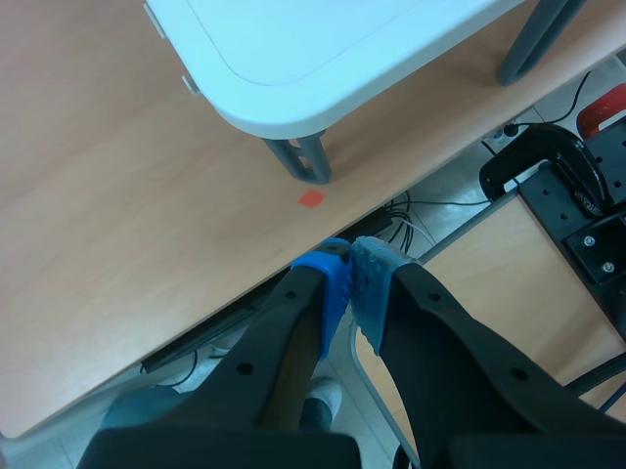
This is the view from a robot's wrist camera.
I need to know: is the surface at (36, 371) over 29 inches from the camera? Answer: no
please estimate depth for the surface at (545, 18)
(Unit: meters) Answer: 0.311 meters
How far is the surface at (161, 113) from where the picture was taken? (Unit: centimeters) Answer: 48.0 centimeters
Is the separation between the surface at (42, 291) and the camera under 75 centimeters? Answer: yes
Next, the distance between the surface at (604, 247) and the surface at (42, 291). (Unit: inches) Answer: 25.0 inches
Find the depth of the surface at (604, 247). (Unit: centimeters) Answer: 36.6 centimeters
